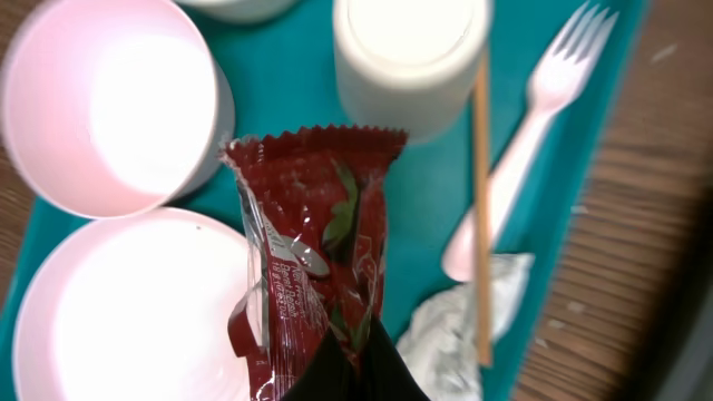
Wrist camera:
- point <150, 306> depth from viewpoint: 9 in.
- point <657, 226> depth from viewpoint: 8 in.
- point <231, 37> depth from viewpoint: 9 in.
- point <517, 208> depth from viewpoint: 8 in.
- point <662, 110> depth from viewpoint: 8 in.
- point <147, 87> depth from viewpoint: 9 in.
